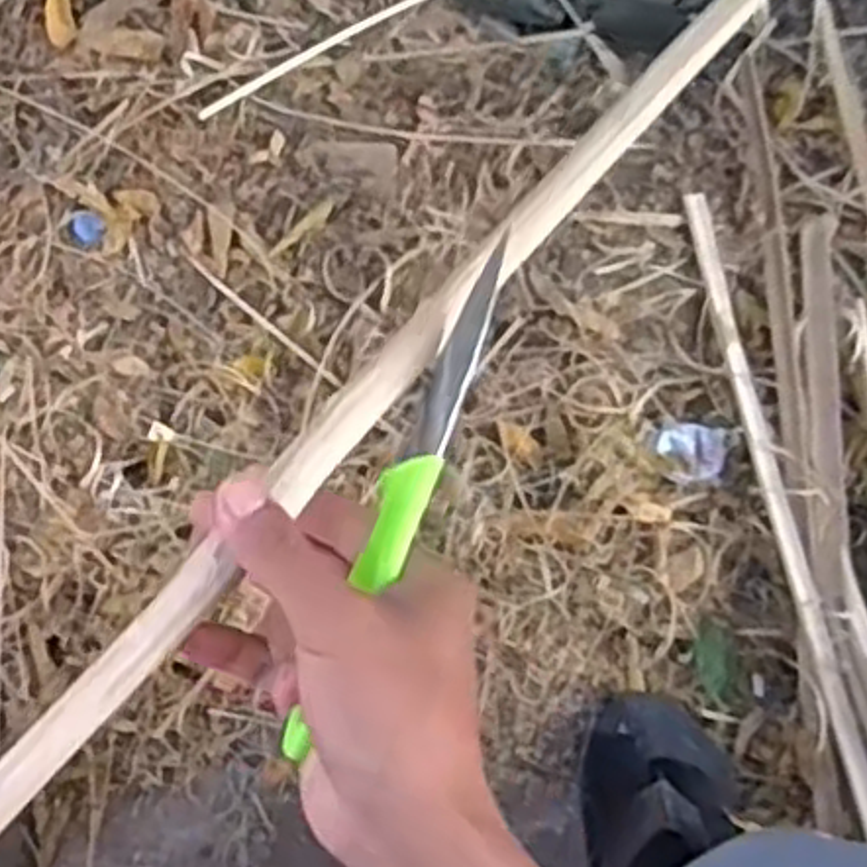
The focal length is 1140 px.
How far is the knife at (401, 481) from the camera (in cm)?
39.4
